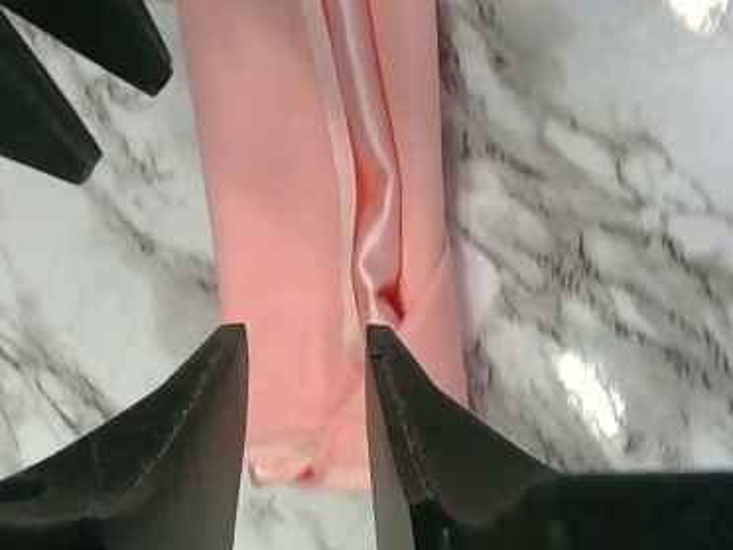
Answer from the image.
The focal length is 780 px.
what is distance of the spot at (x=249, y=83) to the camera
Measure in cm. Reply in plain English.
24.5 centimetres or so.

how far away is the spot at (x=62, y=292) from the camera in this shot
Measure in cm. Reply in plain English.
Its depth is about 32.2 centimetres.

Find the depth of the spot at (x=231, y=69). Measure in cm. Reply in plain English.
Approximately 24.6 centimetres.

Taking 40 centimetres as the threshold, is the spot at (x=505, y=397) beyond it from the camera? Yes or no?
No

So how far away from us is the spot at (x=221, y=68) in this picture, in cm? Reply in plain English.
Approximately 24.7 centimetres.

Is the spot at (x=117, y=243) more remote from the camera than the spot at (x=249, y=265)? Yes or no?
Yes

